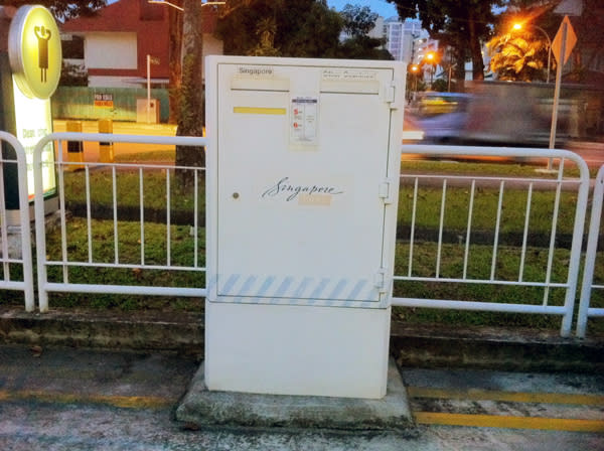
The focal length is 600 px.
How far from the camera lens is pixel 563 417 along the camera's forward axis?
3.46m

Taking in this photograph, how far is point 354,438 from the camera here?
3188mm

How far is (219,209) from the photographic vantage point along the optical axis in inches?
129

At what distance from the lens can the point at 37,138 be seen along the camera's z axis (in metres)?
5.99

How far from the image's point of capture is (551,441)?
10.5 feet

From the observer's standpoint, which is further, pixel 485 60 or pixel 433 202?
pixel 485 60

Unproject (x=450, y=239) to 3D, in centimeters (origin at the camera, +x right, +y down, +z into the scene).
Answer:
(163, 15, 656)

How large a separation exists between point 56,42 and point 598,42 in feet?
112

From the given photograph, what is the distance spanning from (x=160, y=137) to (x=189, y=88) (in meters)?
4.27

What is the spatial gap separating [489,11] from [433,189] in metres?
27.1

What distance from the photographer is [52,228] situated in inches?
247

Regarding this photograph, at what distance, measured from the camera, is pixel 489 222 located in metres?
6.88

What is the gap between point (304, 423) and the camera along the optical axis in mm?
3266

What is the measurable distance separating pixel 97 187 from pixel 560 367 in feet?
22.0

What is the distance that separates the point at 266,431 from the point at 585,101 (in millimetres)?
24675

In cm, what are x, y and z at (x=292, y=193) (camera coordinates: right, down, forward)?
(-5, -17, 324)

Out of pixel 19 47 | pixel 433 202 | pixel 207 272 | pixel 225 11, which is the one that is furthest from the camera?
pixel 225 11

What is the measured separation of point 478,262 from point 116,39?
43856 mm

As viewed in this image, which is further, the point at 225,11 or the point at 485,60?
the point at 485,60

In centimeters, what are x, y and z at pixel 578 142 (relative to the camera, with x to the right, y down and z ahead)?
(1119, -336, 2417)

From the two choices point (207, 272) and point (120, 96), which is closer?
point (207, 272)

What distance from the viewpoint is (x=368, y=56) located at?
39969 millimetres

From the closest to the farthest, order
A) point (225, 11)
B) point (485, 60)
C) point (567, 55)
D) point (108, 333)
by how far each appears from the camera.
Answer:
point (108, 333) → point (567, 55) → point (225, 11) → point (485, 60)
